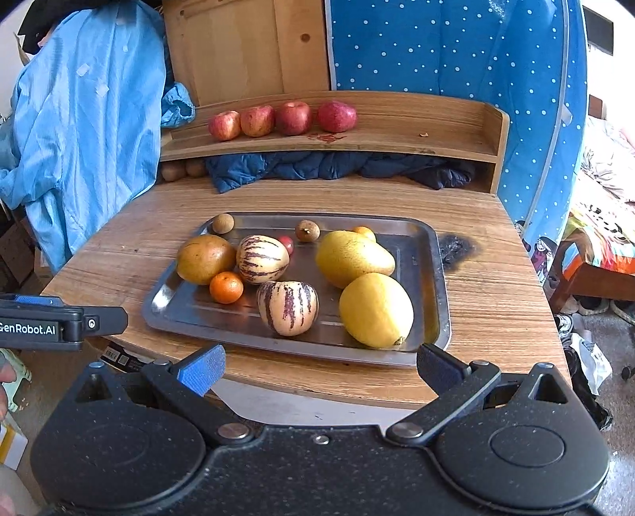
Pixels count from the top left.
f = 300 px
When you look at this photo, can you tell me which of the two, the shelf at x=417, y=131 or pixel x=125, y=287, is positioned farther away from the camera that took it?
The shelf at x=417, y=131.
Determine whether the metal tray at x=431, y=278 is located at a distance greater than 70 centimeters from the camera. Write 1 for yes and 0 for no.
0
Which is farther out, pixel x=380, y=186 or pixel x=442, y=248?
Pixel x=380, y=186.
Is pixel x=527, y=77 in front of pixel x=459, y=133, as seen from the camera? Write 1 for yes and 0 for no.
1
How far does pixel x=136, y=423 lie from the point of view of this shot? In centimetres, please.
5.1 centimeters.
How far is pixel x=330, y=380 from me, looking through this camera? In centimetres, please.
22.2 centimeters.
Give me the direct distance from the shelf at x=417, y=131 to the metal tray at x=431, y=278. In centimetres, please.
31.7 centimeters.
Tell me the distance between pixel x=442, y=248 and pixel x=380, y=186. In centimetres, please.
17.4 centimeters.
